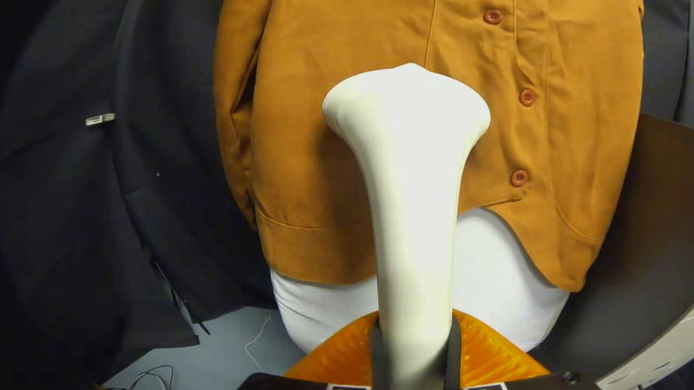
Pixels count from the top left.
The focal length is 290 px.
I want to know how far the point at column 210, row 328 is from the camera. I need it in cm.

I'd estimate 110.0cm.

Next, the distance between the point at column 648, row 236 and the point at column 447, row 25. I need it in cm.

Somewhere around 26.8cm.

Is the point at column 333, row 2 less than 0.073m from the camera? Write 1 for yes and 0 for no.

0

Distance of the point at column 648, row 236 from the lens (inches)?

The camera is 5.7in from the point at column 648, row 236.

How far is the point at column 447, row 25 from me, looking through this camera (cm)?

I'd say 18.1cm.

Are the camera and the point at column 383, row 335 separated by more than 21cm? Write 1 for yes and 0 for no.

0

